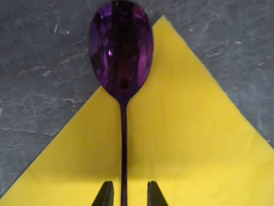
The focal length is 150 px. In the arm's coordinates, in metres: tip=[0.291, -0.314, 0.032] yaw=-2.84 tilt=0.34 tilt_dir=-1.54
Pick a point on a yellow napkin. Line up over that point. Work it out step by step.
Yellow napkin: pixel (191, 156)
Going straight down, the gripper lands at: (124, 171)
Error right in the image ≈ 0.052 m
Error up in the image ≈ 0.009 m
Image right, in the arm's axes = (cos(yaw), sin(yaw)) = (cos(-2.84), sin(-2.84)) = (-0.955, -0.297)
Image up, in the arm's axes = (-sin(yaw), cos(yaw)) = (0.297, -0.955)
Move = error right × image right + error up × image up = 0.052 × (-0.955, -0.297) + 0.009 × (0.297, -0.955) = (-0.047, -0.024) m
New position = tip + move = (0.291, -0.314) + (-0.047, -0.024) = (0.244, -0.338) m
Length of the move = √((-0.047)² + (-0.024)²) = 0.053 m
Already lined up (within 0.02 m)? 0.053 ≥ 0.02, so no
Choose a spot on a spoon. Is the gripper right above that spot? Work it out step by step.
Spoon: pixel (121, 45)
Going straight down, the gripper lands at: (124, 171)
Error right in the image ≈ -0.003 m
Error up in the image ≈ 0.082 m
Image right, in the arm's axes = (cos(yaw), sin(yaw)) = (cos(-2.84), sin(-2.84)) = (-0.955, -0.297)
Image up, in the arm's axes = (-sin(yaw), cos(yaw)) = (0.297, -0.955)
Move = error right × image right + error up × image up = -0.003 × (-0.955, -0.297) + 0.082 × (0.297, -0.955) = (0.027, -0.077) m
New position = tip + move = (0.291, -0.314) + (0.027, -0.077) = (0.318, -0.391) m
Length of the move = √(0.027² + (-0.077)²) = 0.082 m
Lined up (within 0.02 m)? 0.082 ≥ 0.02, so no
